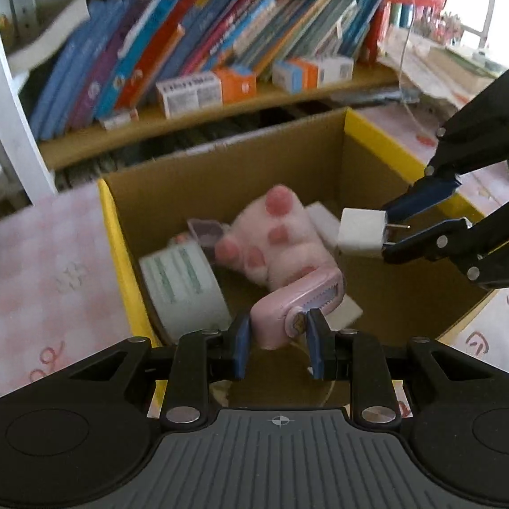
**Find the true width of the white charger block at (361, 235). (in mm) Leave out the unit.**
28

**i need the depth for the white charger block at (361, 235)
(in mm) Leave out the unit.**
200

